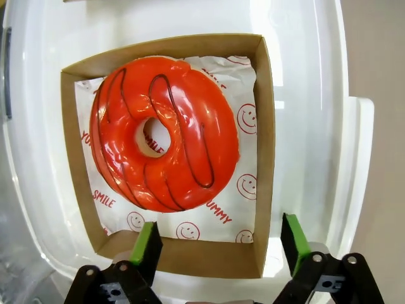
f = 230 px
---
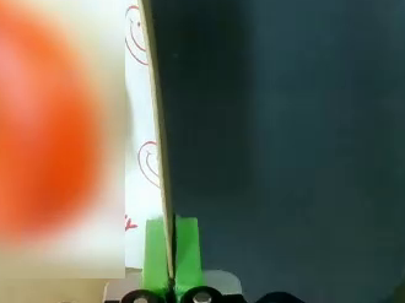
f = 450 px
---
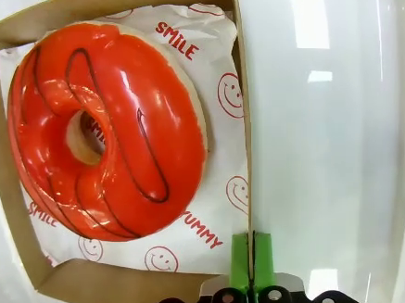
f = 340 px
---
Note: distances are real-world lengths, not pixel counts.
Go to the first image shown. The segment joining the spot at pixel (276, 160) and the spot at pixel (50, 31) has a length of 22.1 cm.
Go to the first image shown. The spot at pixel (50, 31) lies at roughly 15.6 cm from the camera.
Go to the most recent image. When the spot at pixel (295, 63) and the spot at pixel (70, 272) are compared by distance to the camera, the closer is the spot at pixel (295, 63).
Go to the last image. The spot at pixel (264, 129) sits 13.7 cm from the camera.
